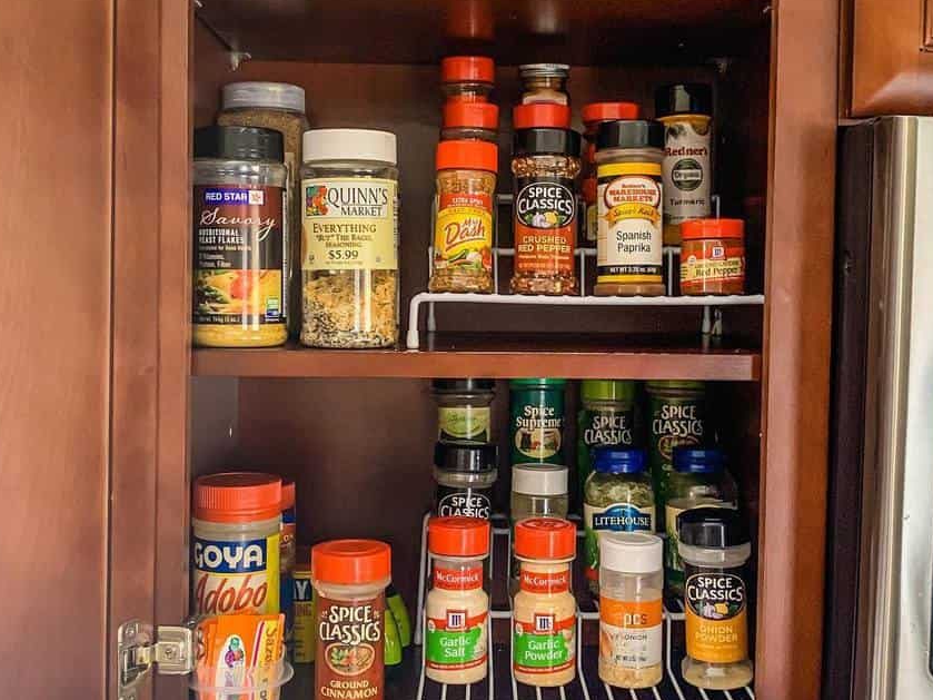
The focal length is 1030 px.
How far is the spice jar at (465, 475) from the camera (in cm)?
108.8
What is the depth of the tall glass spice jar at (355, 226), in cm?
94.0
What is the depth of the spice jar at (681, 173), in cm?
106.9
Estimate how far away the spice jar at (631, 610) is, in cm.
96.2
